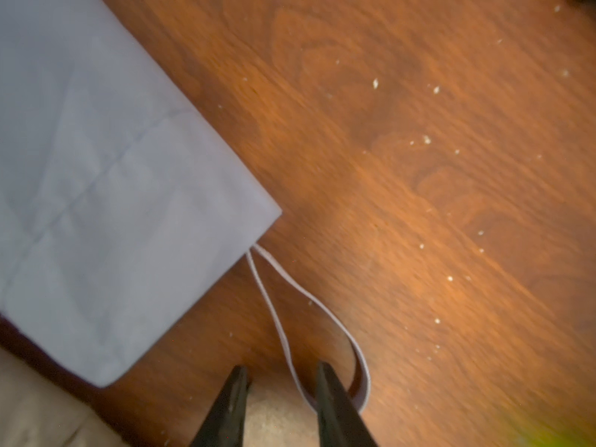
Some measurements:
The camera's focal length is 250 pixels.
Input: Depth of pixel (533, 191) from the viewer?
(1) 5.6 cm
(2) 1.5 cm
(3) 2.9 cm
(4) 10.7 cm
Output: (4)
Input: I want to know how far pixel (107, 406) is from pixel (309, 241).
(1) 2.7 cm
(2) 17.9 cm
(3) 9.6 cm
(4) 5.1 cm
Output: (3)
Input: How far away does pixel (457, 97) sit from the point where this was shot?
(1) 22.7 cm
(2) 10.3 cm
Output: (2)
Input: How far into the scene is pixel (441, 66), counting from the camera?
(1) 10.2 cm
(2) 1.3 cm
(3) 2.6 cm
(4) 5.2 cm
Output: (1)
